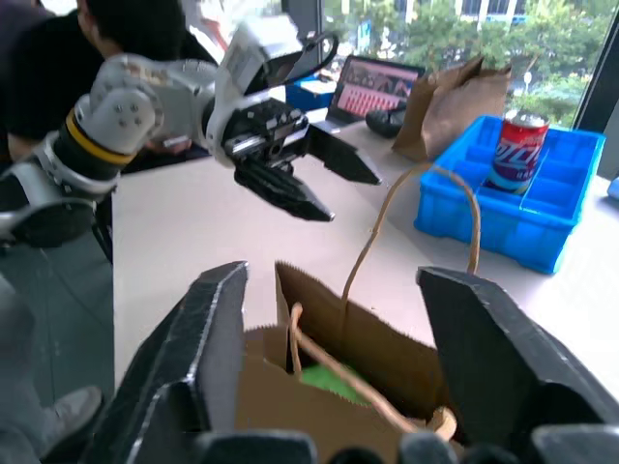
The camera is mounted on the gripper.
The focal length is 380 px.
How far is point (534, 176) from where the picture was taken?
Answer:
Approx. 57 centimeters
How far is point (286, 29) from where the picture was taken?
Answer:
Approx. 26 centimeters
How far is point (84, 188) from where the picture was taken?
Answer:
Approx. 33 centimeters
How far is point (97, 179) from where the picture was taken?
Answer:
Approx. 34 centimeters
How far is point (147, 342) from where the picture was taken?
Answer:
Approx. 7 centimeters
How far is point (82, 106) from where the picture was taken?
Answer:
Approx. 31 centimeters
